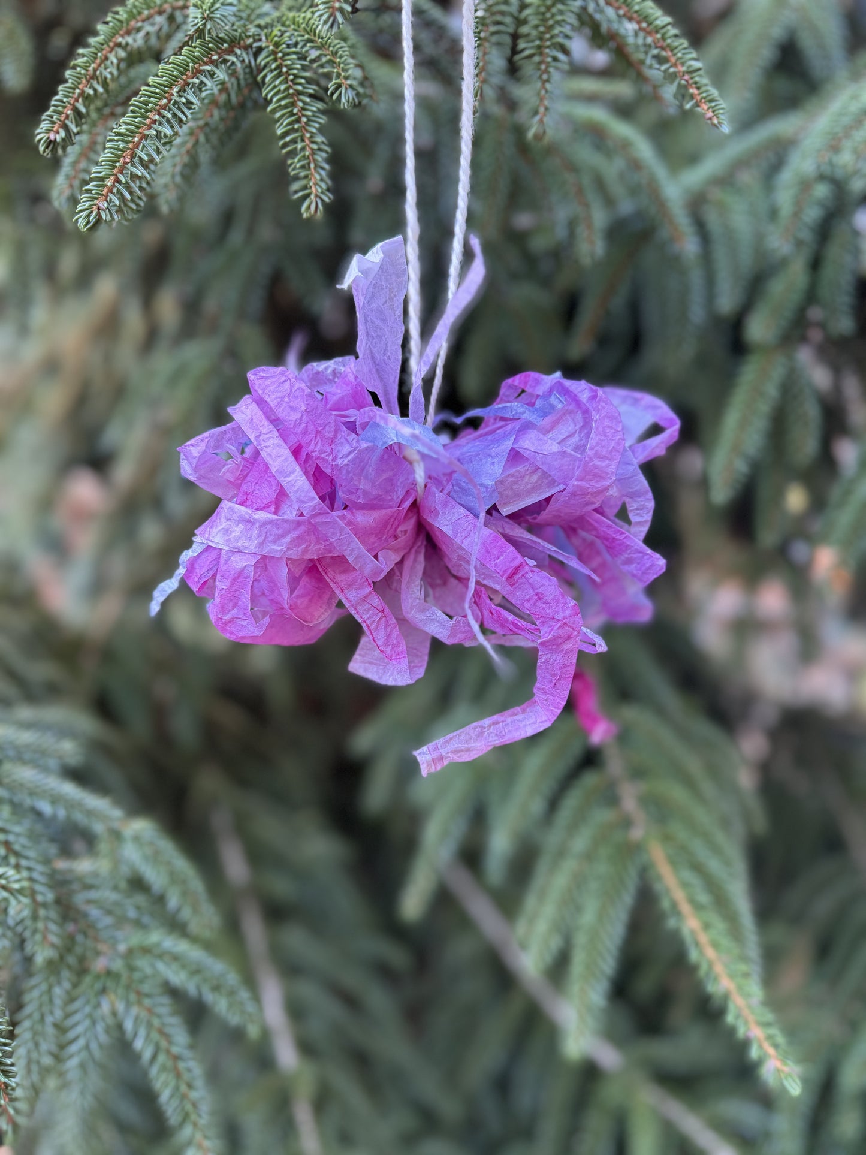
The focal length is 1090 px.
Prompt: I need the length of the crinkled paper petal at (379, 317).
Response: 1.3 inches.

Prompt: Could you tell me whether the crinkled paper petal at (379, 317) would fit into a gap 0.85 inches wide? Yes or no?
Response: Yes.

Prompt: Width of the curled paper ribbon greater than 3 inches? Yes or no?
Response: Yes.

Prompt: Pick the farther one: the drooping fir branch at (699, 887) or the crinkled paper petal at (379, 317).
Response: The drooping fir branch.

